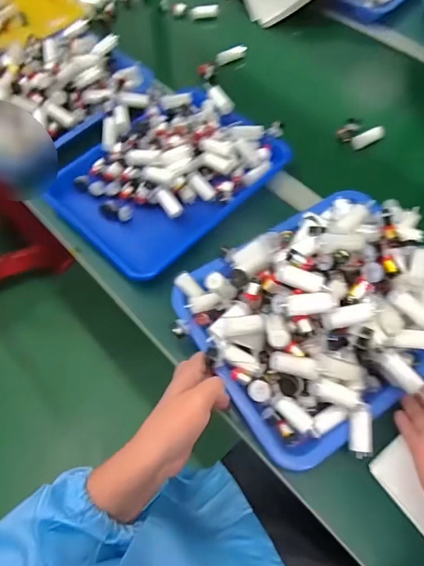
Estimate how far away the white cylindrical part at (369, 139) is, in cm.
67.7
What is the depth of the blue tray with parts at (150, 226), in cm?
62.5
